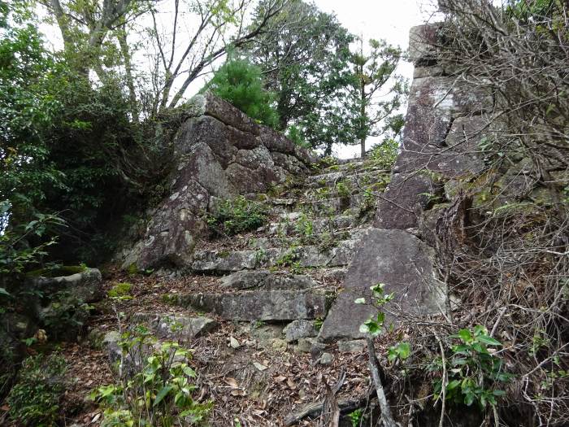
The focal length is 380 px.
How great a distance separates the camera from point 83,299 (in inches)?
123

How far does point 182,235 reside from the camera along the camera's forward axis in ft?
13.0

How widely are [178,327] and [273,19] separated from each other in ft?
27.7

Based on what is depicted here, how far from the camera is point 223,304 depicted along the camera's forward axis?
2975 millimetres

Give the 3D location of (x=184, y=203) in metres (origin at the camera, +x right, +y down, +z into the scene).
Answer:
(-1.08, -0.11, 4.15)

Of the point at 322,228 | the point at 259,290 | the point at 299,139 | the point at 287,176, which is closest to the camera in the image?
the point at 259,290

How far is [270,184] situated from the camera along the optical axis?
17.3ft

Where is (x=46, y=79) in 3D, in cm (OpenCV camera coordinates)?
(-230, -130, 373)

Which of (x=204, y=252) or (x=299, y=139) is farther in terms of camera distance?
(x=299, y=139)

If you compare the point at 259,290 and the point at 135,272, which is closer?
the point at 259,290

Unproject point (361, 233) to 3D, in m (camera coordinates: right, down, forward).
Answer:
(0.65, 0.16, 3.25)

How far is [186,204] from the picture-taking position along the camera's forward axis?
415cm

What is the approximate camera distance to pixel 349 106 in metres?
11.5

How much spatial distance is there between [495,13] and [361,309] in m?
1.89

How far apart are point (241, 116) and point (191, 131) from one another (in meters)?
0.84

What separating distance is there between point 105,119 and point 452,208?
3562mm

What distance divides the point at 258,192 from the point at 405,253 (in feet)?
9.28

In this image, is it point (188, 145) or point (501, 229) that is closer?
point (501, 229)

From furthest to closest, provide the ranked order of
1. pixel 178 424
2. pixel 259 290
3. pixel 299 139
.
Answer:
pixel 299 139 > pixel 259 290 > pixel 178 424

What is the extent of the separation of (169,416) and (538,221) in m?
2.19

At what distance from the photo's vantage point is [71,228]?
4.23 meters

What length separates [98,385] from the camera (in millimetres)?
2439

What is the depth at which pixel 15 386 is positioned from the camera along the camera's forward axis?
2264 mm
